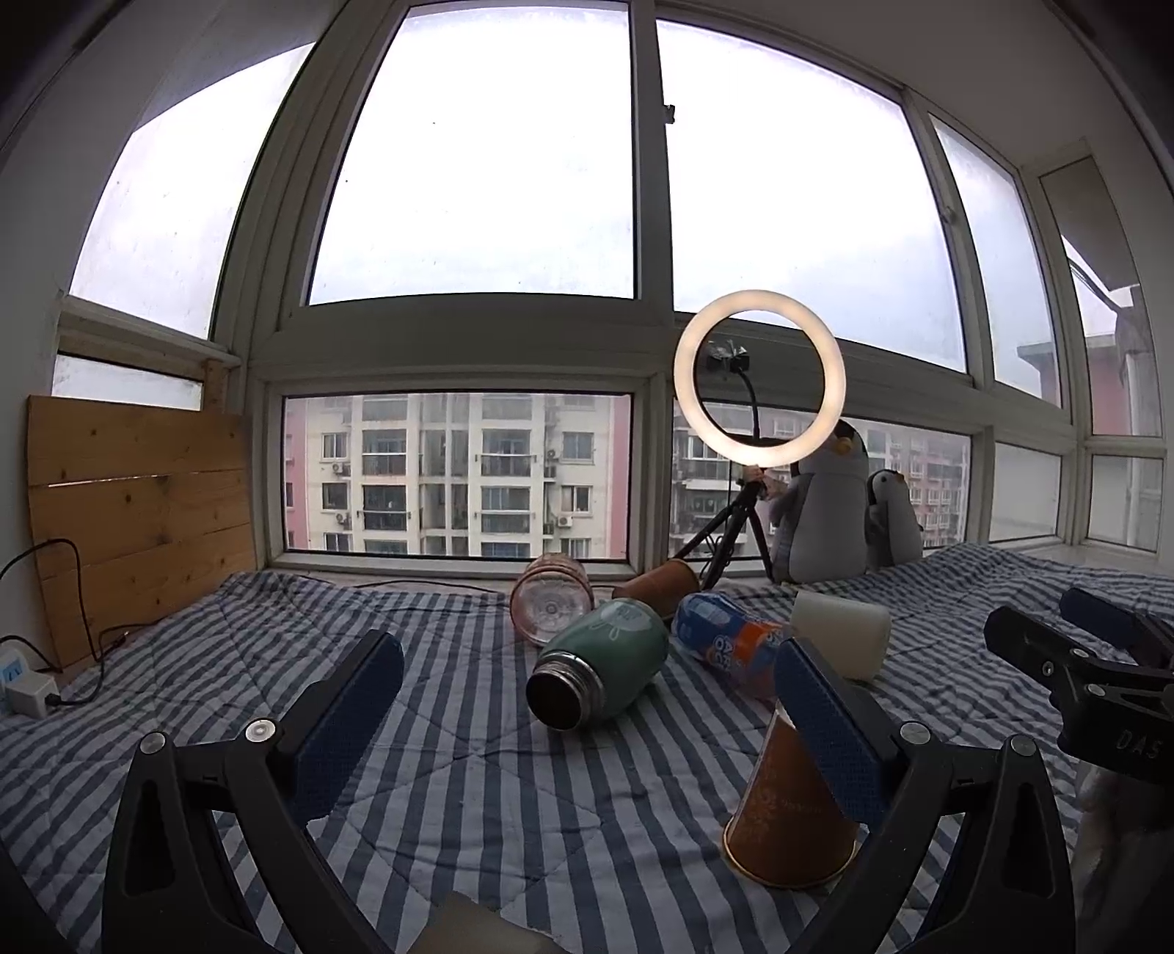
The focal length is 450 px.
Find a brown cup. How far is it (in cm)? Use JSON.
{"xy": [657, 584], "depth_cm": 49.4}
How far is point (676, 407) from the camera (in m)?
0.73
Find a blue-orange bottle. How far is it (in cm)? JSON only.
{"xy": [727, 643], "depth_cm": 35.2}
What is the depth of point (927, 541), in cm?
87.5
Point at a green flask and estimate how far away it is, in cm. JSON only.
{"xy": [599, 672], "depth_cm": 28.6}
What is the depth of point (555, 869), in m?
0.16
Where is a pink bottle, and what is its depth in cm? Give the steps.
Position in the image: (551, 599)
Edges: (512, 622), (584, 570)
Span in pixels = sqrt((584 - 512)**2 + (622 - 570)**2) = 89 px
True span ~ 8.9 cm
Depth = focal length * true span / span in pixels = 450 * 8.9 / 89 = 45.0 cm
